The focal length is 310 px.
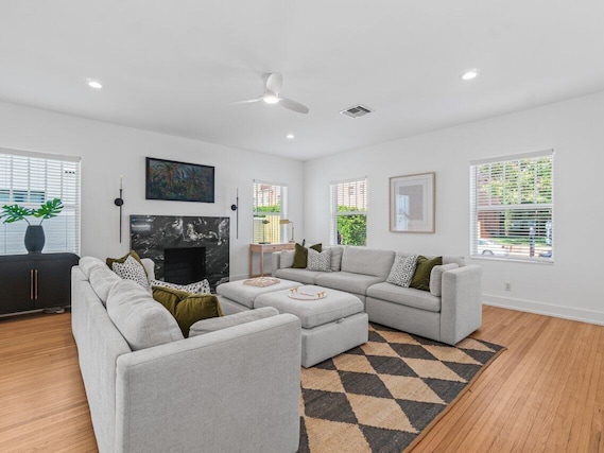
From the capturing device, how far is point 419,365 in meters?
2.61

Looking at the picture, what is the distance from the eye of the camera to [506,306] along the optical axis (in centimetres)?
435

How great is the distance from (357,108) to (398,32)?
1.58 metres

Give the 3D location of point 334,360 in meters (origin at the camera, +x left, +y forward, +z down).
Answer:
(-0.28, 2.67, 1.16)

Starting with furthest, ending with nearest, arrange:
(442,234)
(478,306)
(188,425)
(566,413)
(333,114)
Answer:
(442,234) → (333,114) → (478,306) → (566,413) → (188,425)

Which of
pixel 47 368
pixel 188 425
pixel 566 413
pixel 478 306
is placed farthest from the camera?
pixel 478 306

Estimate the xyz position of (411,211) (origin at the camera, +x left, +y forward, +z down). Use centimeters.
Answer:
(-185, 532, -25)

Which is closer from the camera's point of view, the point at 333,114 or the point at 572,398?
the point at 572,398

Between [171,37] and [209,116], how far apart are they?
1762 millimetres

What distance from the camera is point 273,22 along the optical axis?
2262 mm

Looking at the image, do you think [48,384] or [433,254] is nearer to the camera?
[48,384]

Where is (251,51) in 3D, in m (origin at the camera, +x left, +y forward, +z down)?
(0.44, 2.62, -1.50)

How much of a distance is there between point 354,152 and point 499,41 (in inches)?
145

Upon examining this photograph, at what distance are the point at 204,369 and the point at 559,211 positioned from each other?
181 inches

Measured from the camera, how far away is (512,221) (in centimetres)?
437

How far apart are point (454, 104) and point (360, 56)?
181 centimetres

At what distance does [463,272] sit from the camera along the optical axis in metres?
3.13

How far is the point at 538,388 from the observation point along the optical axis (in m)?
2.30

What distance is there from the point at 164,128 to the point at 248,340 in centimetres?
435

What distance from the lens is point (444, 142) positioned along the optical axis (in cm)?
493

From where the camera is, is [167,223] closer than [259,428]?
No

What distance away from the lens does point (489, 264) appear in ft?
14.8

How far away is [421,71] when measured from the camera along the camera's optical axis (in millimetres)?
3044
